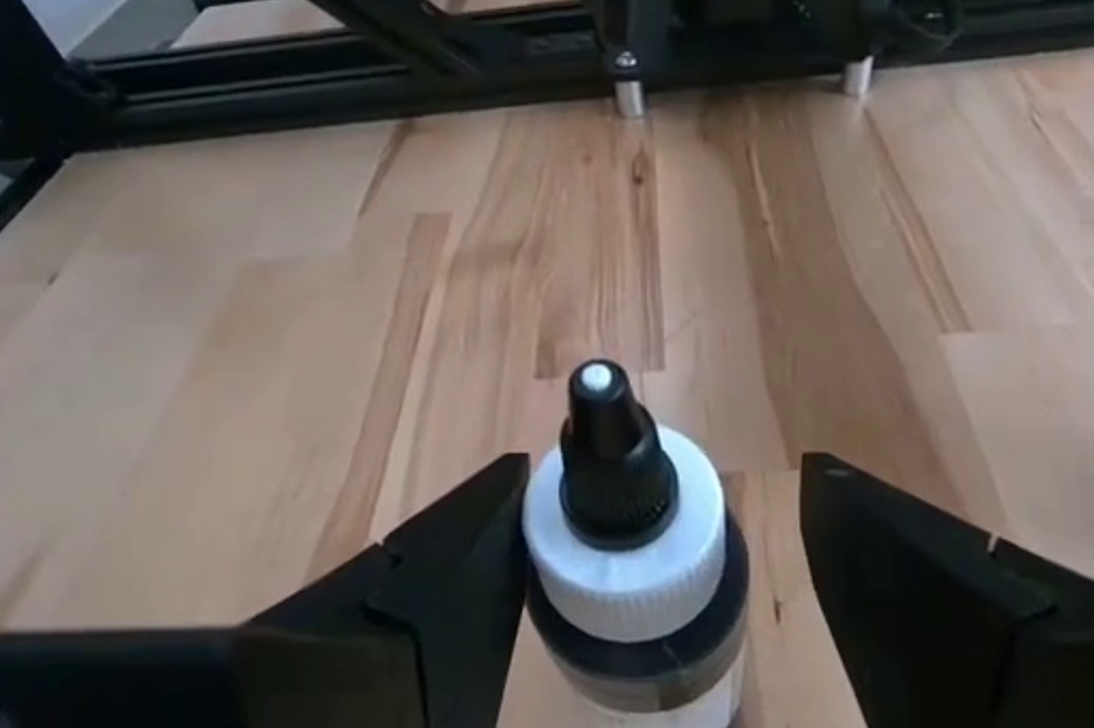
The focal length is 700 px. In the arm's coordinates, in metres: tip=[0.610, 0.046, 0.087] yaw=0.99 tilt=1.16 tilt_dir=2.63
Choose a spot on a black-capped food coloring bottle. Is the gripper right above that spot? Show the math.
Black-capped food coloring bottle: at (630, 529)
Going straight down, the gripper lands at: (701, 677)
Offset right in the picture ≈ -0.005 m
Offset up in the picture ≈ -0.019 m (measured in the arm's xy plane; from this camera angle, the point appears above the landing spot)
Picture right, in the arm's axes = (cos(yaw), sin(yaw)) = (cos(0.99), sin(0.99)) = (0.549, 0.836)
Picture up, in the arm's axes = (-sin(yaw), cos(yaw)) = (-0.836, 0.549)
Move = offset right * picture right + offset up * picture up = -0.005 * (0.549, 0.836) + (-0.019) * (-0.836, 0.549) = (0.013, -0.015) m
Target = tip + move = (0.610, 0.046) + (0.013, -0.015) = (0.623, 0.031) m
Length of the move = sqrt(0.013^2 + (-0.015)^2) = 0.01985 m
Lined up (within 0.02 m)? 0.01985 < 0.02, so yes
